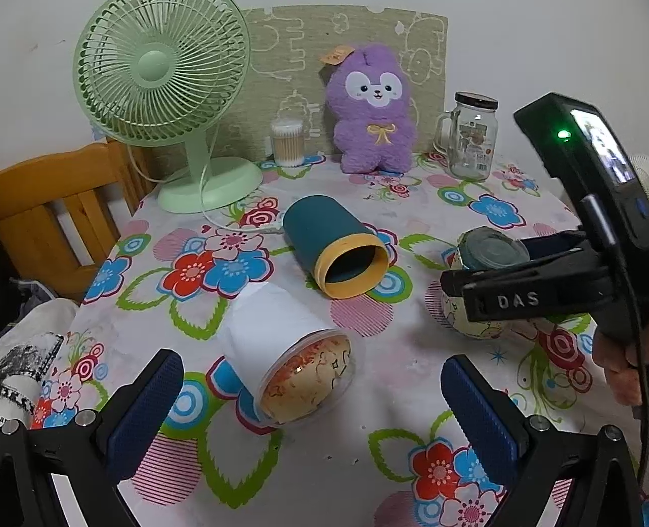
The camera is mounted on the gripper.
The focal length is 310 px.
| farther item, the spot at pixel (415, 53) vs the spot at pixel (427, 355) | the spot at pixel (415, 53) |
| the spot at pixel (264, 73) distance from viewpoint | 453 mm |
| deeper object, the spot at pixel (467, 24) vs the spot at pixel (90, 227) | the spot at pixel (90, 227) |
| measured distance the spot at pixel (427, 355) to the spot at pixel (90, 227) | 677 mm |
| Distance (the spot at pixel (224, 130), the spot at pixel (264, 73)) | 126 mm |
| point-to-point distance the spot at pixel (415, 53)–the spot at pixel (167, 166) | 509 mm |
